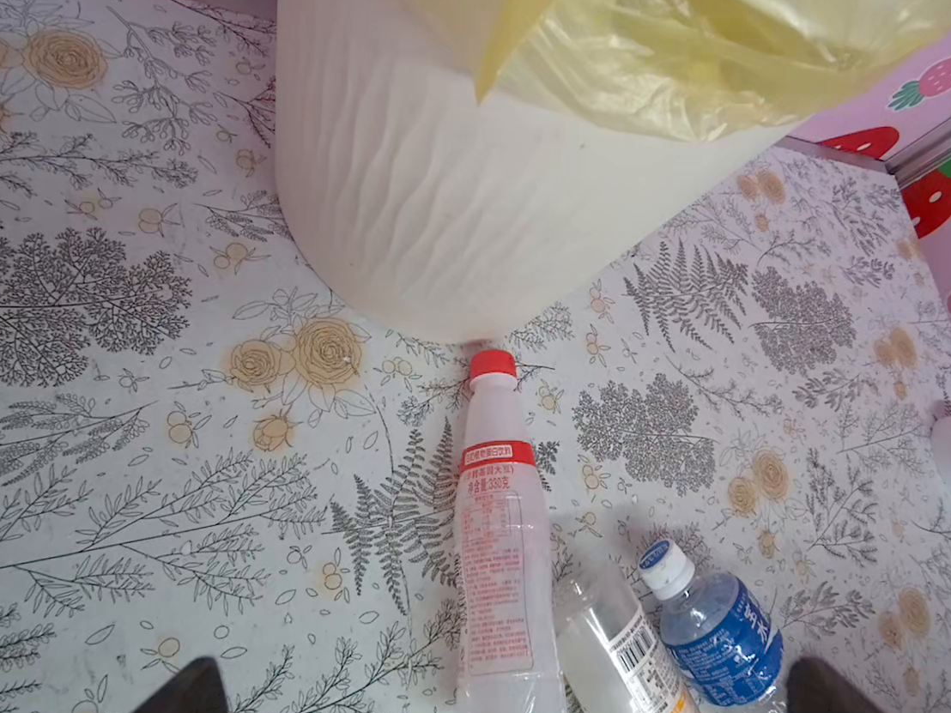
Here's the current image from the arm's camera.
Seen from the gripper's frame, the fingertips reach the cream ribbed bin at column 425, row 220 by moving 3.6 cm left, 2.3 cm up and 19.9 cm forward.
